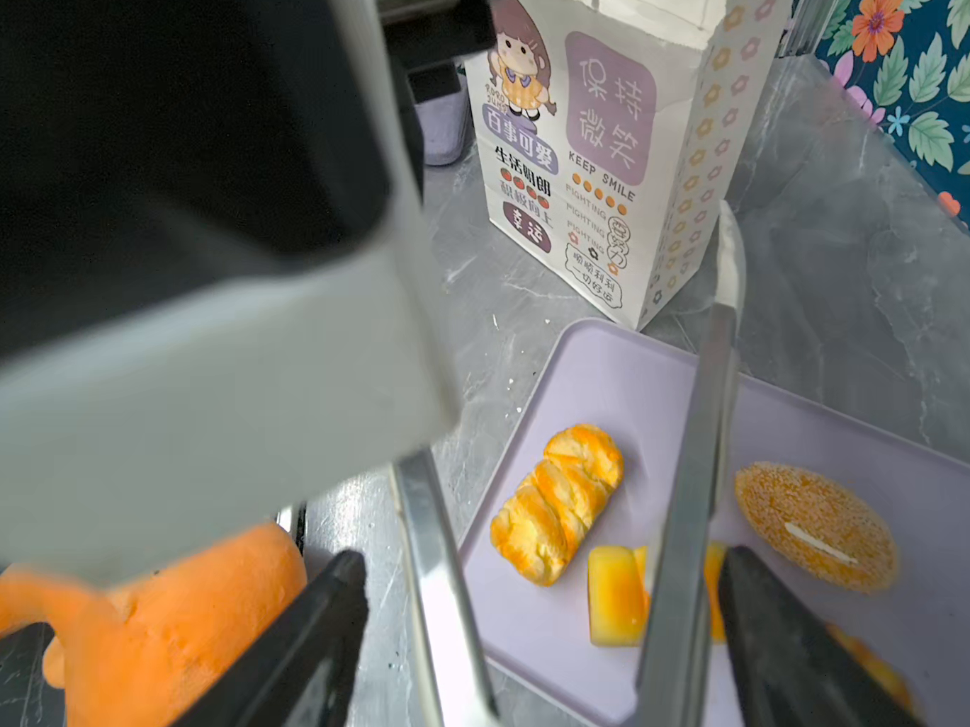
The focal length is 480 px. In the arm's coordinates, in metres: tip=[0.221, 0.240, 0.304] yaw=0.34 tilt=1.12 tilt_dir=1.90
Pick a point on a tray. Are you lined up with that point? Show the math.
Tray: at (949, 624)
Spot straight below the gripper: (526, 651)
Offset right in the picture ~ 0.292 m
Offset up in the picture ~ 0.011 m
Picture right, in the arm's axes = (cos(yaw), sin(yaw)) = (cos(0.34), sin(0.34)) = (0.943, 0.333)
Picture up, in the arm's axes = (-sin(yaw), cos(yaw)) = (-0.333, 0.943)
Move = offset right * picture right + offset up * picture up = 0.292 * (0.943, 0.333) + 0.011 * (-0.333, 0.943) = (0.272, 0.108) m
New position = tip + move = (0.221, 0.240) + (0.272, 0.108) = (0.493, 0.348) m
Distance to move = sqrt(0.272**2 + 0.108**2) = 0.293 m
Lined up (within 0.02 m)? 0.293 >= 0.02, so no
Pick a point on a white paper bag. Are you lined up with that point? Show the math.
White paper bag: at (613, 96)
Spot straight below the gripper: (526, 651)
Offset right in the picture ~ 0.053 m
Offset up in the picture ~ 0.263 m
Picture right, in the arm's axes = (cos(yaw), sin(yaw)) = (cos(0.34), sin(0.34)) = (0.943, 0.333)
Picture up, in the arm's axes = (-sin(yaw), cos(yaw)) = (-0.333, 0.943)
Move = offset right * picture right + offset up * picture up = 0.053 * (0.943, 0.333) + 0.263 * (-0.333, 0.943) = (-0.038, 0.266) m
New position = tip + move = (0.221, 0.240) + (-0.038, 0.266) = (0.183, 0.506) m
Distance to move = sqrt((-0.038)**2 + 0.266**2) = 0.269 m
Lined up (within 0.02 m)? 0.269 >= 0.02, so no
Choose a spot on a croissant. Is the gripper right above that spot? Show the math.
Croissant: at (542, 524)
Spot straight below the gripper: (526, 651)
Offset right in the picture ~ 0.011 m
Offset up in the picture ~ 0.066 m
Picture right, in the arm's axes = (cos(yaw), sin(yaw)) = (cos(0.34), sin(0.34)) = (0.943, 0.333)
Picture up, in the arm's axes = (-sin(yaw), cos(yaw)) = (-0.333, 0.943)
Move = offset right * picture right + offset up * picture up = 0.011 * (0.943, 0.333) + 0.066 * (-0.333, 0.943) = (-0.012, 0.066) m
New position = tip + move = (0.221, 0.240) + (-0.012, 0.066) = (0.209, 0.306) m
Distance to move = sqrt((-0.012)**2 + 0.066**2) = 0.067 m
Lined up (within 0.02 m)? 0.067 >= 0.02, so no
